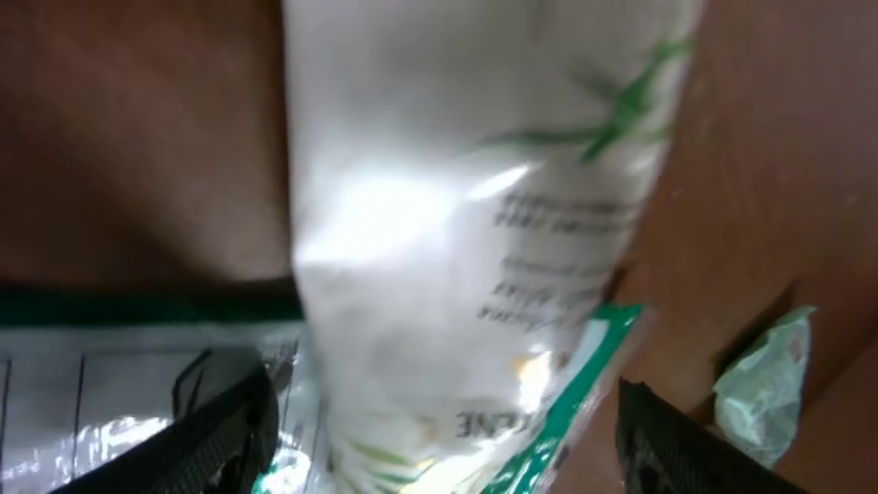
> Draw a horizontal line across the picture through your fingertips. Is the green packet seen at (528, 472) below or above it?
below
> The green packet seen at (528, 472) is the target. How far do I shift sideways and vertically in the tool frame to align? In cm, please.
right by 4.4 cm, then down by 11.4 cm
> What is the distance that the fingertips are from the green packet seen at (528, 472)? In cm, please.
14.3 cm
